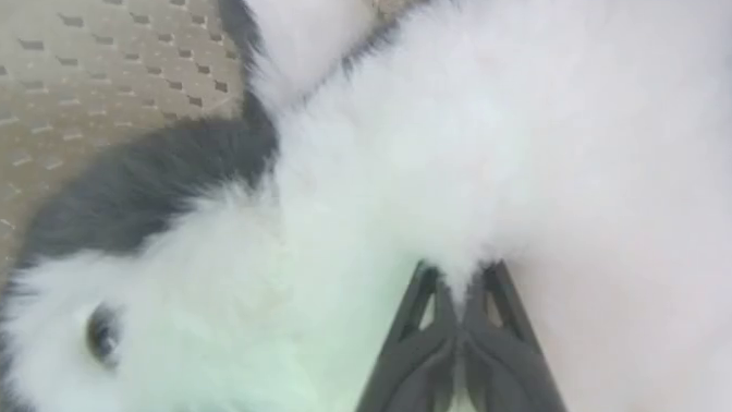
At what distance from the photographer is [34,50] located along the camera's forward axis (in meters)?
0.170

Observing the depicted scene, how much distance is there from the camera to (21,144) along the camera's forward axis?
0.185 metres

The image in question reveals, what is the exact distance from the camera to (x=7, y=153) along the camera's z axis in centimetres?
18.1

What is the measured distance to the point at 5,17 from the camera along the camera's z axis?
15.8 centimetres
